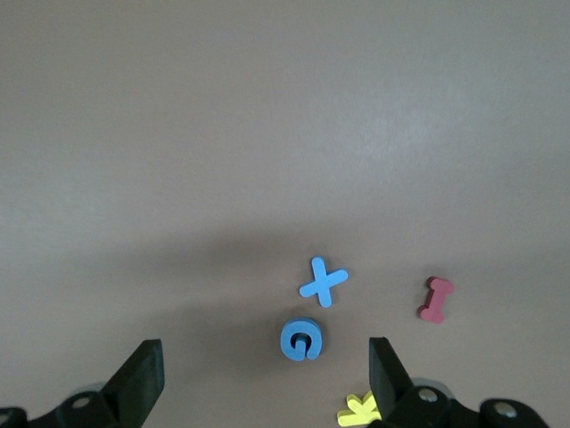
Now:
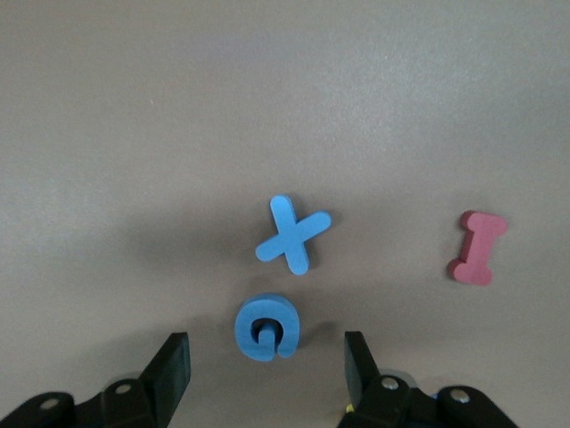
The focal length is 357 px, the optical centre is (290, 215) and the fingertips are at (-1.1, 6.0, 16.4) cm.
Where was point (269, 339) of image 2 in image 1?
[302, 346]
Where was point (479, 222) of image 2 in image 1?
[438, 284]
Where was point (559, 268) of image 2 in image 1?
[485, 316]
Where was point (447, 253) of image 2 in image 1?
[418, 302]
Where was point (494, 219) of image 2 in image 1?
[447, 283]
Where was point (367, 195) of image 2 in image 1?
[370, 261]
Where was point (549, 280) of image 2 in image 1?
[478, 323]
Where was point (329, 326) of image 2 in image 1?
[340, 342]
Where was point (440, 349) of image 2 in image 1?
[409, 361]
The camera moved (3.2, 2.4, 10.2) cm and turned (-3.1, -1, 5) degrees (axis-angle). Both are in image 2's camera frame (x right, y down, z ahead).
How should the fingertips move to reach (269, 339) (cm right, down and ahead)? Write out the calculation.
In image 1: (302, 346)
Lens distortion: small
With the camera's turn undone = (302, 346) rotated by (3.1, 1, -5) degrees = (318, 323)
Parallax in x = 318 - 269 = 49 px
Pixels from centre = 318 - 290 = 28 px
Depth = (focal length · move right - pixels from centre · move ahead) / parallax = (357 · 3.2 - 28 · 10.2) / 49 = (1142.4 - 285.6) / 49 = 856.8 / 49 = 17.5 cm
Right of the camera = (x - centre x) · depth / focal length = (269 - 290) · 17.5 / 357 = -1.0 cm
Down from the camera = (y - centre y) · depth / focal length = (339 - 215) · 17.5 / 357 = 6.1 cm
From the fingertips = (right, down, depth) - fingertips = (-1.0, 6.1, 17.5) - (-1.1, 6.0, 16.4) = (0.1, 0.1, 1.1) cm
Between the fingers? maybe
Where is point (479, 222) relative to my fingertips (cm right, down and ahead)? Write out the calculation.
In image 1: (438, 284)
Lens distortion: small
With the camera's turn undone = (438, 284) rotated by (3.1, 1, -5) degrees = (449, 251)
Parallax in x = 449 - 479 = -30 px
Pixels from centre = 449 - 290 = 159 px
Depth = (focal length · move right - pixels from centre · move ahead) / parallax = (357 · 3.2 - 159 · 10.2) / (-30) = (1142.4 - 1621.8) / (-30) = -479.4 / (-30) = 16.0 cm
Right of the camera = (x - centre x) · depth / focal length = (479 - 290) · 16.0 / 357 = 8.5 cm
Down from the camera = (y - centre y) · depth / focal length = (222 - 215) · 16.0 / 357 = 0.3 cm
From the fingertips = (right, down, depth) - fingertips = (8.5, 0.3, 16.0) - (-1.1, 6.0, 16.4) = (9.6, -5.7, -0.4) cm
Between the fingers? no
